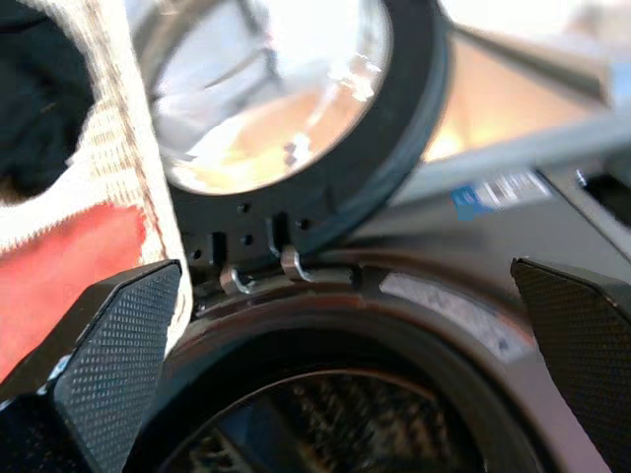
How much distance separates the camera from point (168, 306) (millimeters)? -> Approx. 98mm.
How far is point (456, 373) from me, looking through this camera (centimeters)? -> Approx. 21.4cm.
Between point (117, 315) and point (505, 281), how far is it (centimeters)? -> Approx. 23.3cm.
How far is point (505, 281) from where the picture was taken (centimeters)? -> Approx. 24.4cm.
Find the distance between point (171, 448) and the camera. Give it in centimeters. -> Approx. 32.2cm.
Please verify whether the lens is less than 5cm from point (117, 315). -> No.
